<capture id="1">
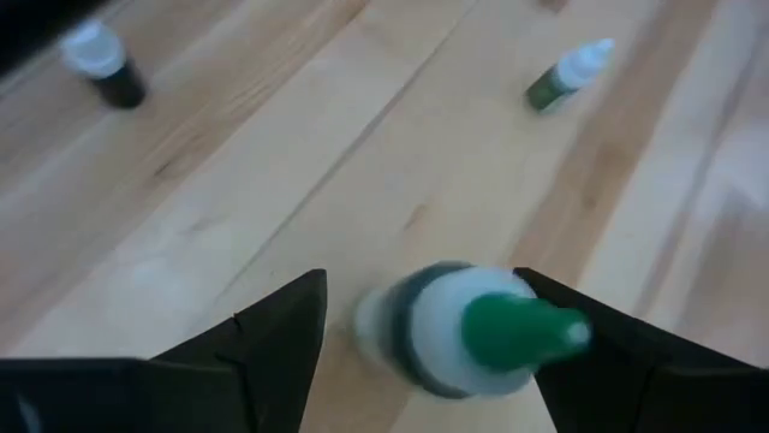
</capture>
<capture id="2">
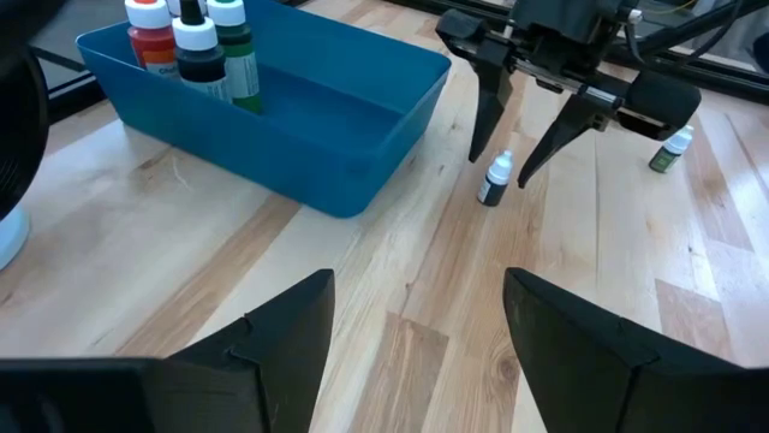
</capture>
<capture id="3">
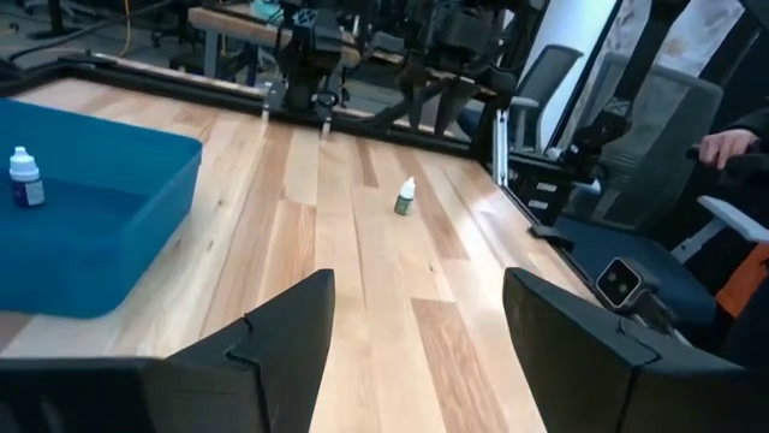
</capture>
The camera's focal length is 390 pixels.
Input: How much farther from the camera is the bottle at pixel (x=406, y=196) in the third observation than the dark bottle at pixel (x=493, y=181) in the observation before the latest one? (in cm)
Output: 18.3 cm
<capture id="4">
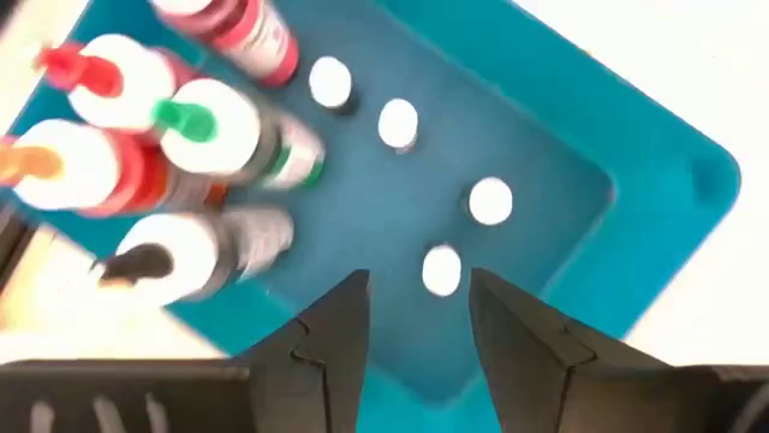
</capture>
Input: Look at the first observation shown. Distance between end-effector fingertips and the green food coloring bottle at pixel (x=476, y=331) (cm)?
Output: Approx. 3.3 cm
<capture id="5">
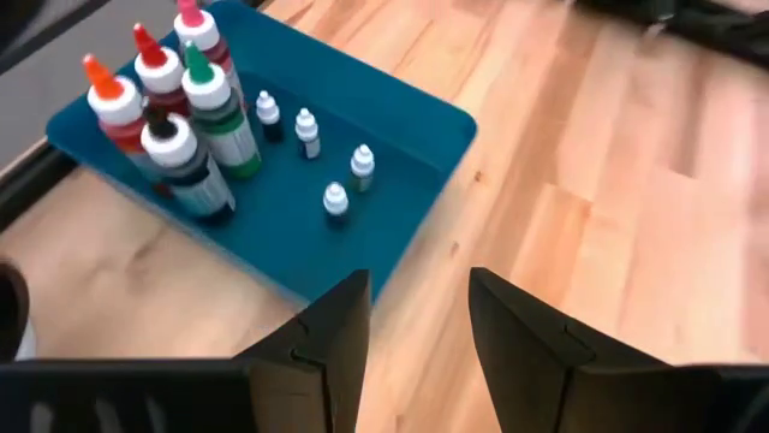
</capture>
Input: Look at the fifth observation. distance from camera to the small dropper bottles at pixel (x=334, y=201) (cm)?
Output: Approx. 28.8 cm
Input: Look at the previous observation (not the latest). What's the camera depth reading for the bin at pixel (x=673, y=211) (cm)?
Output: Approx. 16.2 cm
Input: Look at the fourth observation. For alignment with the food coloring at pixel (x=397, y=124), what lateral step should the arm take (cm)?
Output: 0.6 cm to the left
